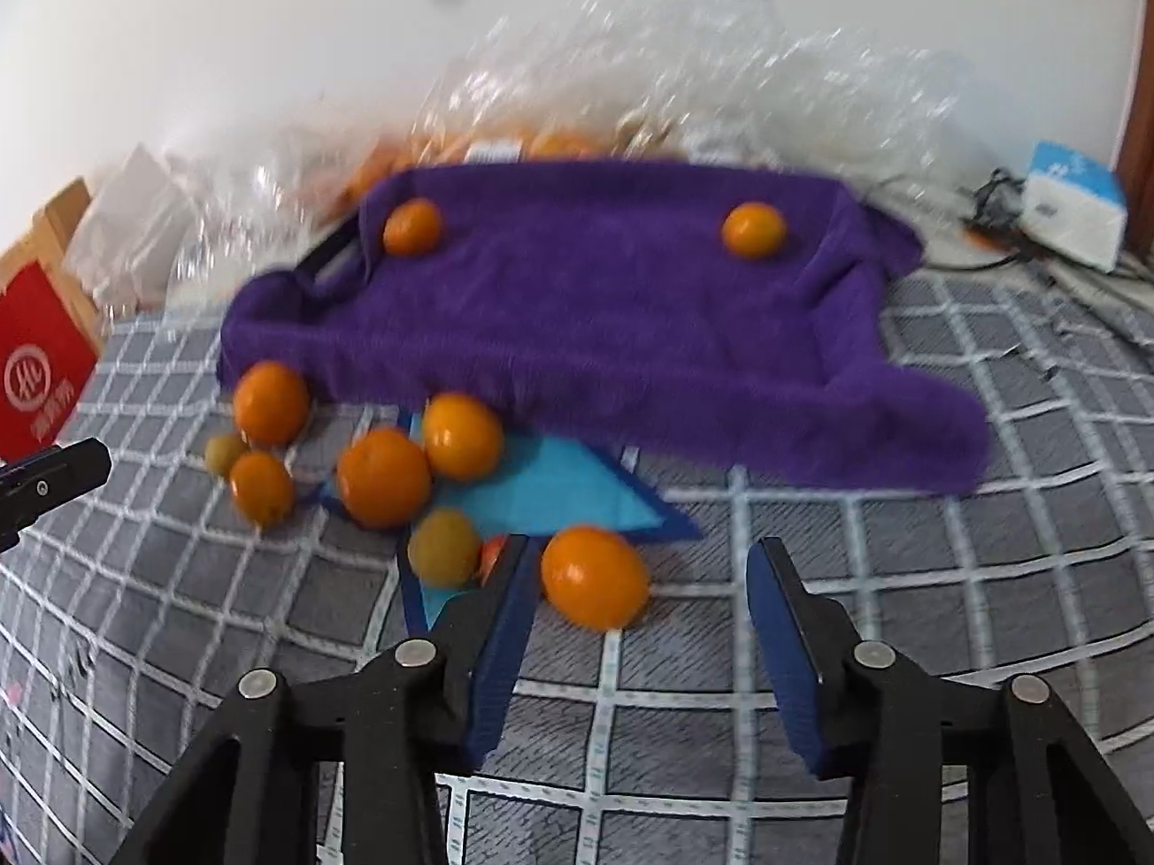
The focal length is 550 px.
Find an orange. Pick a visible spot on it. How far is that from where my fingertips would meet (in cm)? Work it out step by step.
Where the fingertips would meet: at (646, 561), depth ≈ 12.9 cm
Orange: at (594, 573), depth ≈ 15.9 cm
Forward = object depth − fingertip depth = 15.9 − 12.9 = 3.0 cm
Right of the fingertips ≈ -1.5 cm
Down from the fingertips ≈ 1.2 cm
Distance = √(forward² + right² + down²) = √(3.0² + (-1.5)² + 1.2²) = 3.6 cm
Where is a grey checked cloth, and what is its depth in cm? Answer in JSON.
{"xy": [642, 808], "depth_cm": 12.6}
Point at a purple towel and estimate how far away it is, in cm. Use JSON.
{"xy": [584, 297], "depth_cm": 28.3}
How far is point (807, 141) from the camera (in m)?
0.36
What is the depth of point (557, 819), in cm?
12.4
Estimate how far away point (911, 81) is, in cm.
31.5
